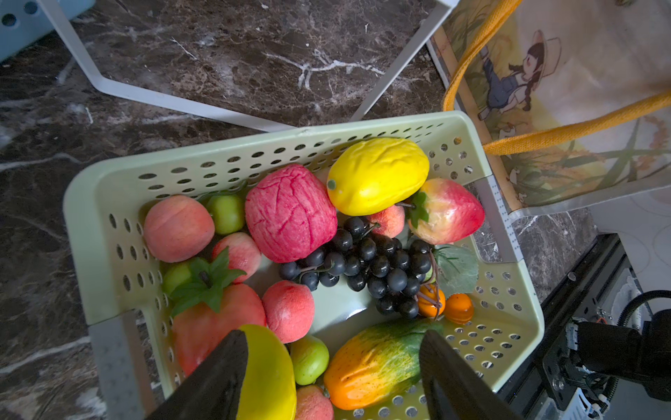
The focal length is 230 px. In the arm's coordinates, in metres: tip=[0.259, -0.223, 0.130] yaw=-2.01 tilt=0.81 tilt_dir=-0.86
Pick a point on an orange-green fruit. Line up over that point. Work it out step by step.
Orange-green fruit: at (374, 363)
Where the gripper would land: (285, 317)
Gap right in the picture ≈ 0.069 m
Gap up in the picture ≈ -0.034 m
Picture right, in the arm's axes = (cos(yaw), sin(yaw)) = (cos(-2.01), sin(-2.01)) = (-0.425, -0.905)
Picture up, in the arm's axes = (-sin(yaw), cos(yaw)) = (0.905, -0.425)
Move = gap right × picture right + gap up × picture up = 0.069 × (-0.425, -0.905) + (-0.034) × (0.905, -0.425) = (-0.060, -0.048) m
Target = tip + move = (0.259, -0.223) + (-0.060, -0.048) = (0.199, -0.271) m
Distance to move = √((-0.060)² + (-0.048)²) = 0.077 m
Lined up already (within 0.02 m)? 0.077 ≥ 0.02, so no
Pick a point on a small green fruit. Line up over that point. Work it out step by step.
Small green fruit: at (308, 358)
Where the gripper would land: (285, 317)
Gap right in the picture ≈ 0.023 m
Gap up in the picture ≈ -0.029 m
Picture right, in the arm's axes = (cos(yaw), sin(yaw)) = (cos(-2.01), sin(-2.01)) = (-0.425, -0.905)
Picture up, in the arm's axes = (-sin(yaw), cos(yaw)) = (0.905, -0.425)
Move = gap right × picture right + gap up × picture up = 0.023 × (-0.425, -0.905) + (-0.029) × (0.905, -0.425) = (-0.036, -0.008) m
Target = tip + move = (0.259, -0.223) + (-0.036, -0.008) = (0.223, -0.231) m
Distance to move = √((-0.036)² + (-0.008)²) = 0.037 m
Lined up already (within 0.02 m)? 0.037 ≥ 0.02, so no
